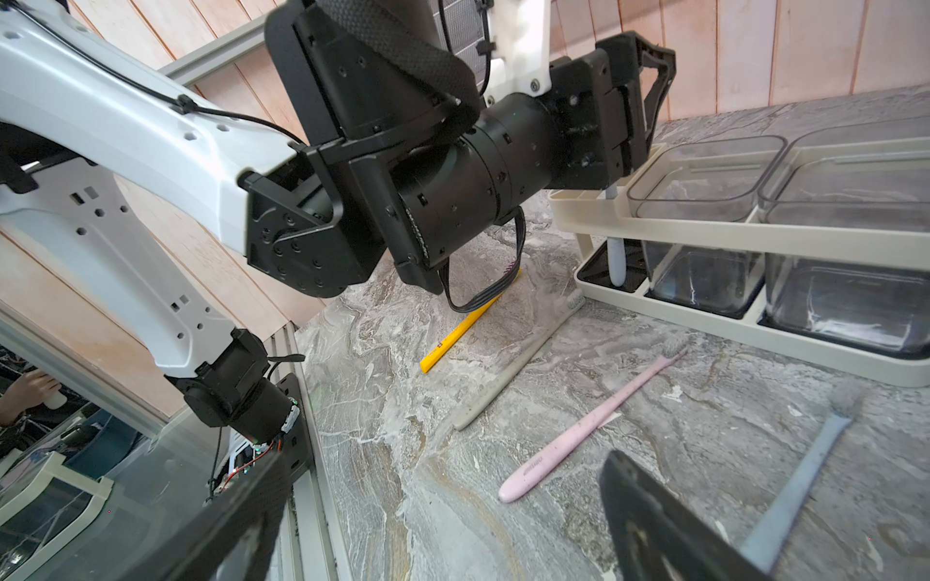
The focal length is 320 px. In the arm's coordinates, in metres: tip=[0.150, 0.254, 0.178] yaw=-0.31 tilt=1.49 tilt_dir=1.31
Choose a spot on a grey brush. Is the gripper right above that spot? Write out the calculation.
Grey brush: pixel (763, 543)
Spot straight below the gripper: below the picture
Error right in the picture ≈ 0.096 m
Error up in the picture ≈ 0.025 m
Picture right, in the arm's axes = (cos(yaw), sin(yaw)) = (cos(-0.31), sin(-0.31)) = (0.952, -0.305)
Picture up, in the arm's axes = (-sin(yaw), cos(yaw)) = (0.305, 0.952)
Move = error right × picture right + error up × picture up = 0.096 × (0.952, -0.305) + 0.025 × (0.305, 0.952) = (0.099, -0.005) m
Goal = tip + move = (0.150, 0.254) + (0.099, -0.005) = (0.249, 0.249) m
Length of the move = √(0.099² + (-0.005)²) = 0.099 m
Lined up (within 0.02 m)? 0.099 ≥ 0.02, so no
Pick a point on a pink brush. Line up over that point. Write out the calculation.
Pink brush: pixel (540, 465)
Spot straight below the gripper: below the picture
Error right in the picture ≈ -0.006 m
Error up in the picture ≈ 0.088 m
Picture right, in the arm's axes = (cos(yaw), sin(yaw)) = (cos(-0.31), sin(-0.31)) = (0.952, -0.305)
Picture up, in the arm's axes = (-sin(yaw), cos(yaw)) = (0.305, 0.952)
Move = error right × picture right + error up × picture up = -0.006 × (0.952, -0.305) + 0.088 × (0.305, 0.952) = (0.021, 0.086) m
Goal = tip + move = (0.150, 0.254) + (0.021, 0.086) = (0.171, 0.340) m
Length of the move = √(0.021² + 0.086²) = 0.089 m
Lined up to begin with (within 0.02 m)? 0.089 ≥ 0.02, so no
